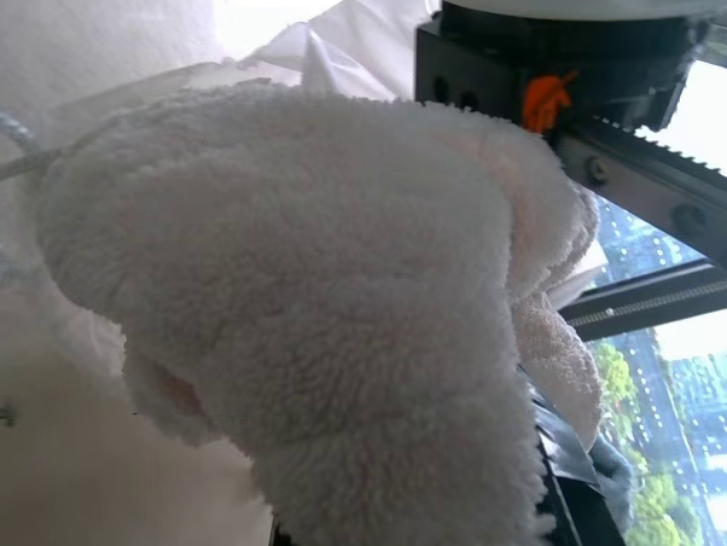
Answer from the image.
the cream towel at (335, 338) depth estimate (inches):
2.1
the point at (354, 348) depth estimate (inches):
2.0
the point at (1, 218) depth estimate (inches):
5.5
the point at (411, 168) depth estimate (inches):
2.5
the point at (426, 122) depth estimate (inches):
3.0
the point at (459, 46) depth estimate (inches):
4.2
